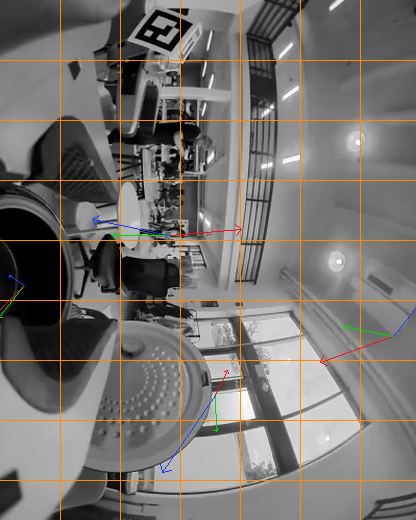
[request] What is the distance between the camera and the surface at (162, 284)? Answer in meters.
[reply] Maybe 2.07 m.
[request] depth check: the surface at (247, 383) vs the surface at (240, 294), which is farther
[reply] The surface at (240, 294), I'd say.
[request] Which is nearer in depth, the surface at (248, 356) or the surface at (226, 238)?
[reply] Pretty sure it's the surface at (248, 356).
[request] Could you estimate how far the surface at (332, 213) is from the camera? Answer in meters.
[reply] The surface at (332, 213) sits about 4.77 m away.
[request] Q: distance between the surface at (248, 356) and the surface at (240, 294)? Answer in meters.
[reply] My estimate is 2.39 m.
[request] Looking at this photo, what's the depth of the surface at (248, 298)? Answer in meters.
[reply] Roughly 5.61 m.
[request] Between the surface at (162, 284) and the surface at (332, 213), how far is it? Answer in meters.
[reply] That's roughly 6.04 m.
